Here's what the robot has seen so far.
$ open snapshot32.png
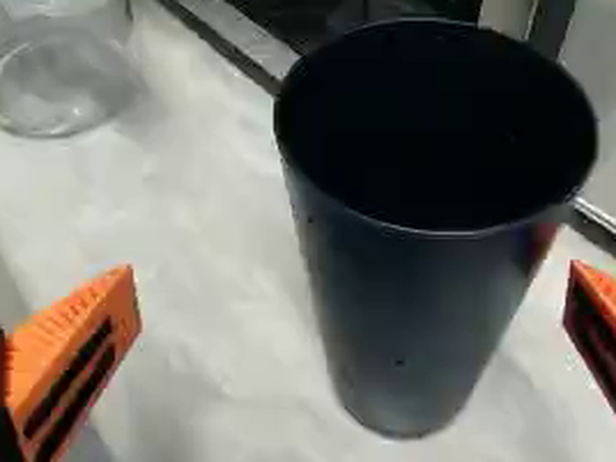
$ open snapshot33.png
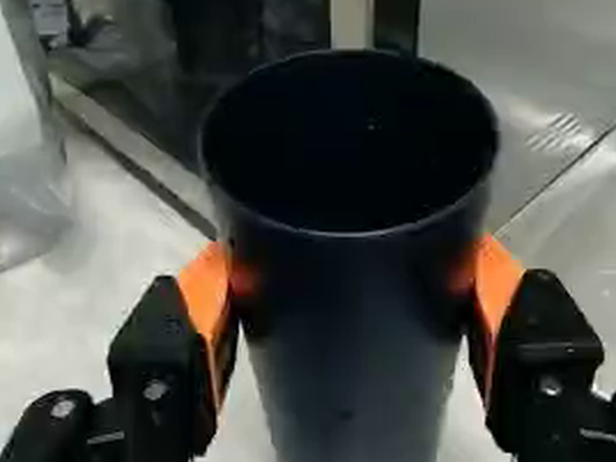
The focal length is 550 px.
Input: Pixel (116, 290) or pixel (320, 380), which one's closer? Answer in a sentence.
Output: For pixel (320, 380) versus pixel (116, 290), closer to the camera is pixel (320, 380).
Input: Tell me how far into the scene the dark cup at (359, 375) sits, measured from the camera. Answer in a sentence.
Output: The estimated depth of the dark cup at (359, 375) from the camera is 150 millimetres.
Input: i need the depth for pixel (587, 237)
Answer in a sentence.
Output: From the look of it, pixel (587, 237) is 415 millimetres from the camera.
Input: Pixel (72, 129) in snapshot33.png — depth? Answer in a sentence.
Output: The z-distance from the camera to pixel (72, 129) in snapshot33.png is 584 millimetres.
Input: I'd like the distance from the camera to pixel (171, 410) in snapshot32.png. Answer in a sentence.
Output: The estimated depth of pixel (171, 410) in snapshot32.png from the camera is 280 millimetres.
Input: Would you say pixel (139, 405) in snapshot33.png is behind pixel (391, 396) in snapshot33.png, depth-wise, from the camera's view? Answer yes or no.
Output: No
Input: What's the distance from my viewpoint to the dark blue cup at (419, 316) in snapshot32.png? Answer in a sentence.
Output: The distance from the camera to the dark blue cup at (419, 316) in snapshot32.png is 157 millimetres.
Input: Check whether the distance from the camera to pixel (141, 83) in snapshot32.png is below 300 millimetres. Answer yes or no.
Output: No
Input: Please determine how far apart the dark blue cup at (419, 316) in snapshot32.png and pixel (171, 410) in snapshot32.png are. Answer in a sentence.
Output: The segment joining the dark blue cup at (419, 316) in snapshot32.png and pixel (171, 410) in snapshot32.png has a length of 167 millimetres.
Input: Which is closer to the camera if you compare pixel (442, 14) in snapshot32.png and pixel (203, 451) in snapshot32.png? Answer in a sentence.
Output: Of the two, pixel (442, 14) in snapshot32.png and pixel (203, 451) in snapshot32.png, the one nearest the camera is pixel (442, 14) in snapshot32.png.
